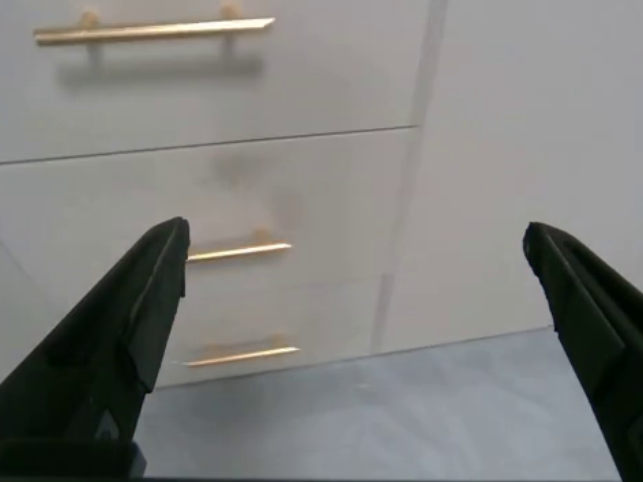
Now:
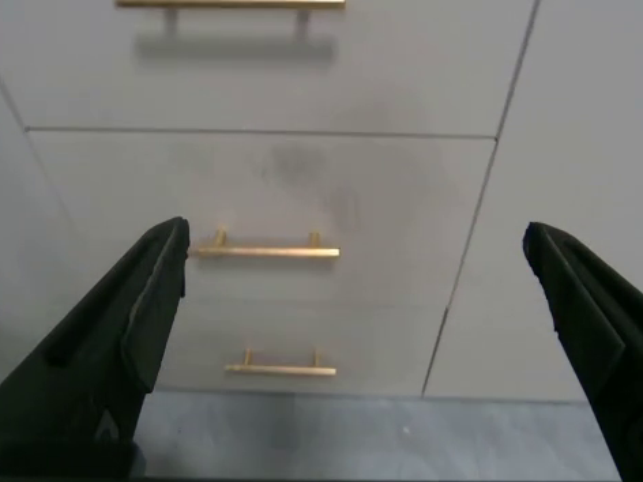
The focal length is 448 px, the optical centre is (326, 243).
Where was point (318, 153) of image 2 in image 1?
[255, 158]
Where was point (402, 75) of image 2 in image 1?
[326, 82]
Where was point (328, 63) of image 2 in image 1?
[257, 78]
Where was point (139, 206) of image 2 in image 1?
[82, 228]
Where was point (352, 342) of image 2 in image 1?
[305, 319]
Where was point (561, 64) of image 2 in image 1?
[462, 60]
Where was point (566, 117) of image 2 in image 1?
[470, 103]
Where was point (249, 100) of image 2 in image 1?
[184, 118]
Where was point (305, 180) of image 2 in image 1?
[246, 183]
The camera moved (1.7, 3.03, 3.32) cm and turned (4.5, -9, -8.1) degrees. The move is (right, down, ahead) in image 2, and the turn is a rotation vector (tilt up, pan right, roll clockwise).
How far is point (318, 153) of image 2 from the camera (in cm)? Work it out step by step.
Match in image 1: (255, 158)
Lens distortion: small
Corrected for the turn = (255, 158) rotated by (-4.5, 9, 8.1) degrees = (336, 191)
Disparity in y = 191 - 153 = 38 px
Pixels from centre = 191 - 243 = -52 px
Depth = (focal length * move down - pixels from centre * move ahead) / disparity = (448 * 3.03 - (-52) * 3.32) / 38 = (1357.44 - (-172.64)) / 38 = 1530.08 / 38 = 40.3 cm
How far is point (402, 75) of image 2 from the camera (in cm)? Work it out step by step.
Match in image 1: (326, 82)
Lens distortion: small
Corrected for the turn = (326, 82) rotated by (-4.5, 9, 8.1) degrees = (416, 125)
Disparity in y = 125 - 75 = 50 px
Pixels from centre = 125 - 243 = -118 px
Depth = (focal length * move down - pixels from centre * move ahead) / disparity = (448 * 3.03 - (-118) * 3.32) / 50 = (1357.44 - (-391.76)) / 50 = 1749.2 / 50 = 35.0 cm
